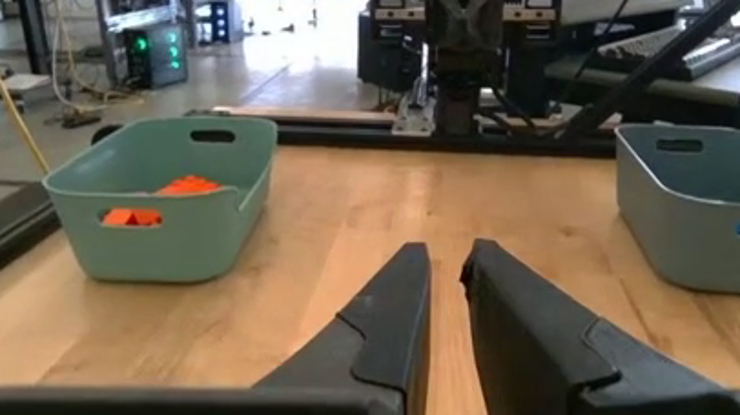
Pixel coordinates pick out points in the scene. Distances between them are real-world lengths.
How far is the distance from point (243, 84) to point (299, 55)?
0.987m

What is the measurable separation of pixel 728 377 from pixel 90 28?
5.574m

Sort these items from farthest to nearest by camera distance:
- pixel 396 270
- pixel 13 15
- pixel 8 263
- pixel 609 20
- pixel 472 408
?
pixel 13 15, pixel 609 20, pixel 8 263, pixel 472 408, pixel 396 270

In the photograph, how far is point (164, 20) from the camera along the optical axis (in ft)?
16.497

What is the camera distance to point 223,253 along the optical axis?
45.6 centimetres

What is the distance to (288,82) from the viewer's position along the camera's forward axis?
183.40 inches

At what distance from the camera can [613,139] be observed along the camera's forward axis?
0.739m

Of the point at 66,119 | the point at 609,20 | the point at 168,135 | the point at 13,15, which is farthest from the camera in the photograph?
the point at 13,15

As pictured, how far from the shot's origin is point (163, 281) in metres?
0.460

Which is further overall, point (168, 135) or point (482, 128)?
point (482, 128)

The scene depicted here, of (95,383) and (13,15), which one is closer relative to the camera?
(95,383)

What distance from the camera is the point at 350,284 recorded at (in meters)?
0.458

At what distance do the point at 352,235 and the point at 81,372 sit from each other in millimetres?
244

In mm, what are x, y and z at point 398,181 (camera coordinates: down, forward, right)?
(-30, 658, 32)

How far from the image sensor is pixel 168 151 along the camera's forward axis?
0.599 metres

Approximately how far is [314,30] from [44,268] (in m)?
5.348

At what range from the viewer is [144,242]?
43.3 cm

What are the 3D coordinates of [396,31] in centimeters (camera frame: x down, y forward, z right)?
(-17.9, 58.9, 2.7)

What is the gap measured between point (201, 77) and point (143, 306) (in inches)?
189.15

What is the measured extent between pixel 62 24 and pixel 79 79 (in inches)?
17.70

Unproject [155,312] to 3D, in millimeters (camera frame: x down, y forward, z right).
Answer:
(73, 422, -150)

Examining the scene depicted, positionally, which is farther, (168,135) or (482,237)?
(168,135)

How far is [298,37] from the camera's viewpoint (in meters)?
5.639
